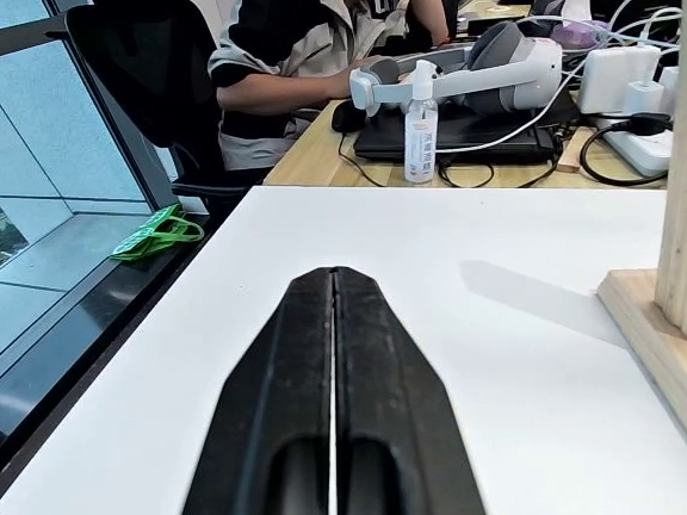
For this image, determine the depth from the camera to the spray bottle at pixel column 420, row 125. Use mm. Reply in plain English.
Seen from the camera, the spray bottle at pixel column 420, row 125 lies at a depth of 434 mm.
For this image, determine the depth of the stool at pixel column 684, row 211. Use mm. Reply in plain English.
Seen from the camera, the stool at pixel column 684, row 211 lies at a depth of 193 mm.
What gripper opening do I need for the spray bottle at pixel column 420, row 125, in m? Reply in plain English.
The true width of the spray bottle at pixel column 420, row 125 is 0.038 m.
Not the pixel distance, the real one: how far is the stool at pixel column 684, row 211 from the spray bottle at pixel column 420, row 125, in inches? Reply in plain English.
distance from the stool at pixel column 684, row 211 to the spray bottle at pixel column 420, row 125 is roughly 11.4 in
